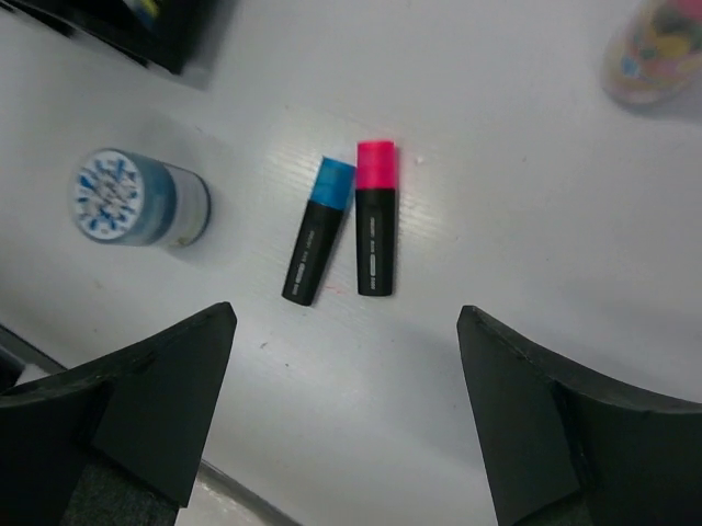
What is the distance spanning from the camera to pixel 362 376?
0.30 m

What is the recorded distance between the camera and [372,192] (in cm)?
28.7

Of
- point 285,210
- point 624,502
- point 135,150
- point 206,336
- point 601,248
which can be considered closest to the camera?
point 624,502

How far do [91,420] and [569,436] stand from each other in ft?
0.27

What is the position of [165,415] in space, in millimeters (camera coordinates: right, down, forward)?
(-46, 37, 101)

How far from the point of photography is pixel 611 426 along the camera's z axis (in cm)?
6.0

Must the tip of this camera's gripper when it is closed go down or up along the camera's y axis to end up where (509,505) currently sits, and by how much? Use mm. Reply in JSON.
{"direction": "down", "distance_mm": 39}

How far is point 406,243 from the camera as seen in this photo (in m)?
0.30

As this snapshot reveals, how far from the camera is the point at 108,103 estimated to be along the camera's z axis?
0.36 meters

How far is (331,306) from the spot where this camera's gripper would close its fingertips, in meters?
0.16

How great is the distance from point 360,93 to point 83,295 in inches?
11.46

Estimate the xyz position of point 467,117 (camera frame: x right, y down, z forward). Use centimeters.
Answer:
(7.1, -9.5, 28.6)

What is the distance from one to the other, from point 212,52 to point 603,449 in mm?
369

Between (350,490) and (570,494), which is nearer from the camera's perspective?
(570,494)

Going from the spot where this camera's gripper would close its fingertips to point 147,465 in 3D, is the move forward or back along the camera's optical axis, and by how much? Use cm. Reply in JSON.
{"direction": "back", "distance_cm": 5.6}

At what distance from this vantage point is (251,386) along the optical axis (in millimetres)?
328

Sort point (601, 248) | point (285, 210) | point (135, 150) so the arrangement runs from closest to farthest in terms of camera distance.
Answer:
point (601, 248) < point (285, 210) < point (135, 150)

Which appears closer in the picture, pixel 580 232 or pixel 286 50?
pixel 580 232

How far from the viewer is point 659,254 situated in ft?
0.84

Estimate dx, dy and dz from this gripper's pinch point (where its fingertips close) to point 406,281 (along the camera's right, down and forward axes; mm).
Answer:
(37, -5, 147)

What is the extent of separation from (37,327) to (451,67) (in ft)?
1.36

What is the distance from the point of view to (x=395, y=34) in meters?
0.30

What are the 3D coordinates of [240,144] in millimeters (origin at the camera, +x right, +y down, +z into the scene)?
(-92, -89, 331)

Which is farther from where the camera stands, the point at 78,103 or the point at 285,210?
the point at 78,103

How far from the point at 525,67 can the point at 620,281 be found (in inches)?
5.82

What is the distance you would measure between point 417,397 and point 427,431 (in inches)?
0.94

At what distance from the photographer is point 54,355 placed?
0.38 meters
